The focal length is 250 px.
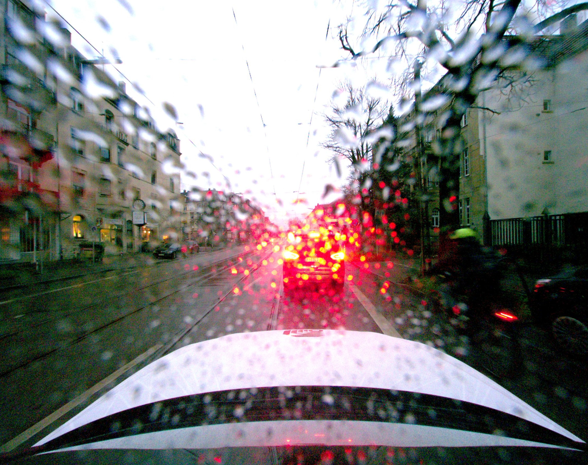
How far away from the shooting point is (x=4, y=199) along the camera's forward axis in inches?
586

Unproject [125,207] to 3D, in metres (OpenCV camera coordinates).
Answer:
(-16.77, -2.42, 24.96)

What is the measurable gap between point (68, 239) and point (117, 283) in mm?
15408

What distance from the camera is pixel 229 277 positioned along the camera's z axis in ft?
32.3

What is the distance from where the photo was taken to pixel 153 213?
3213cm

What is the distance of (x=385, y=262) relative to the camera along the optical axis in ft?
46.3

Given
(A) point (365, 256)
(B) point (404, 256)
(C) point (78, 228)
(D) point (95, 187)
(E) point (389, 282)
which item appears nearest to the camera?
(E) point (389, 282)

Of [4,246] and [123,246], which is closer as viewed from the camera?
[4,246]

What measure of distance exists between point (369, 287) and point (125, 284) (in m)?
8.65

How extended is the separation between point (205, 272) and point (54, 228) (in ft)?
50.8

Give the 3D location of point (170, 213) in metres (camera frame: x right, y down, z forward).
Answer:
(-18.20, -2.67, 36.77)

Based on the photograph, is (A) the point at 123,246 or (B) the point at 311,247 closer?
(B) the point at 311,247

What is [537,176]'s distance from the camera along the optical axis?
59.7 ft

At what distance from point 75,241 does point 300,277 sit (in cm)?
2248

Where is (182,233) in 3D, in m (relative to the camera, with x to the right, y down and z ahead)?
(-14.41, 0.18, 32.31)

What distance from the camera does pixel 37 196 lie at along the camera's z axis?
1699 cm

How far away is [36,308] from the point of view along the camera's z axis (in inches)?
240

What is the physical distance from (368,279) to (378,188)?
15060 mm

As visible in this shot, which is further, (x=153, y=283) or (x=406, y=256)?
(x=406, y=256)

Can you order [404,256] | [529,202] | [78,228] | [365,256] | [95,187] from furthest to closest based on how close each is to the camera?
[78,228] → [95,187] → [529,202] → [404,256] → [365,256]

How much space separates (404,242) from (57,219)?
85.0ft

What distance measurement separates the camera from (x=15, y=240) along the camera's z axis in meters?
16.1

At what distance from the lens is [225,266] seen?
13.6 meters
